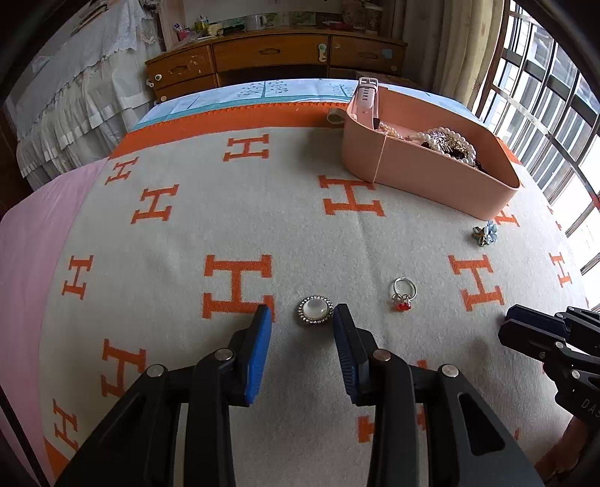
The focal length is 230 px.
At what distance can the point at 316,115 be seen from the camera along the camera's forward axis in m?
0.245

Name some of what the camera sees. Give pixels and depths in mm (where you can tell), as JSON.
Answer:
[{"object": "red stone", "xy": [403, 293], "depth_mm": 133}, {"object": "white frilled cover", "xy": [71, 109]}, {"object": "wooden dresser", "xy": [278, 56], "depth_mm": 703}, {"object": "blue flower clip", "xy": [486, 233], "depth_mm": 140}, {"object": "pink tray", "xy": [431, 180], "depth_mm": 157}]

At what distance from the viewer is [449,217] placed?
16.4 cm

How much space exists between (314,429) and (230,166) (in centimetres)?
21.3

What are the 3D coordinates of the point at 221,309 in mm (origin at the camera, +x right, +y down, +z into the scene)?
(-47, 34, 131)

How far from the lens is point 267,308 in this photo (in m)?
0.119

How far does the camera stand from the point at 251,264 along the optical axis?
0.146 m

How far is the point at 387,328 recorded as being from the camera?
12.3 cm

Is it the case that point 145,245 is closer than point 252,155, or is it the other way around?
point 145,245

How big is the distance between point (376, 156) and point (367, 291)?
4.03 inches

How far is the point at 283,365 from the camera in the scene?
11.4 cm

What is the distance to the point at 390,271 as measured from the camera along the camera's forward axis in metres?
0.141

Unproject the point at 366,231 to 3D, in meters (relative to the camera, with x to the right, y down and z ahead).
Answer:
(0.048, -0.016, 0.157)

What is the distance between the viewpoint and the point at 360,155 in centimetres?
16.7

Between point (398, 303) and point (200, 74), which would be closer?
point (398, 303)

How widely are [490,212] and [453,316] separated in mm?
111

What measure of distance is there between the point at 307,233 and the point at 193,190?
0.362ft

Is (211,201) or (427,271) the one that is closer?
(427,271)
